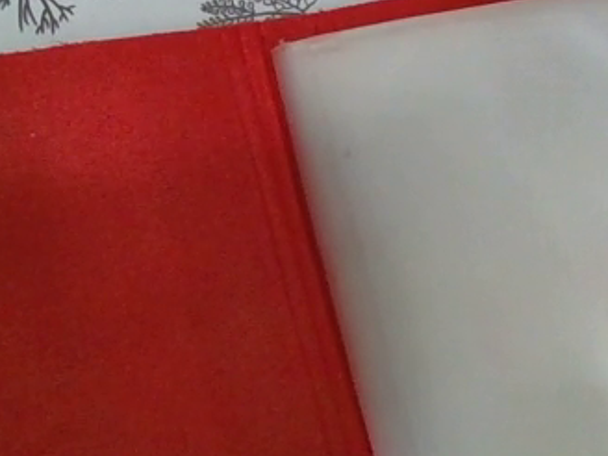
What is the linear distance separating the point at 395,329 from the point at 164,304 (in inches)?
1.37

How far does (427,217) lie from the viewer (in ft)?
0.371

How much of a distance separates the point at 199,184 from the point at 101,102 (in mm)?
19

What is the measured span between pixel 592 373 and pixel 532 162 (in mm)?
35

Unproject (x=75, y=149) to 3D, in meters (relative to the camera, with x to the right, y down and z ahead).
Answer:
(-0.033, -0.012, 0.105)

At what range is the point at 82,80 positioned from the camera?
107mm

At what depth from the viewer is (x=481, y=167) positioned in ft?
0.377

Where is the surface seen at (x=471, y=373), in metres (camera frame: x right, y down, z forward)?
(0.026, 0.022, 0.113)

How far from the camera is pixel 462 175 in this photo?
114 mm

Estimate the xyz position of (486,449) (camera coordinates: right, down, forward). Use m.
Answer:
(0.028, 0.034, 0.113)

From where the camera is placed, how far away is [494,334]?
0.114 meters

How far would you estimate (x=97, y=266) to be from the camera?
4.12 inches

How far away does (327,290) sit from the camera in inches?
4.34

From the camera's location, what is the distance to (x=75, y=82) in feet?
0.350

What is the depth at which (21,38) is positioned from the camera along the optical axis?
0.110 meters

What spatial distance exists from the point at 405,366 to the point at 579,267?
0.033 metres

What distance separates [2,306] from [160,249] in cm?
2.3
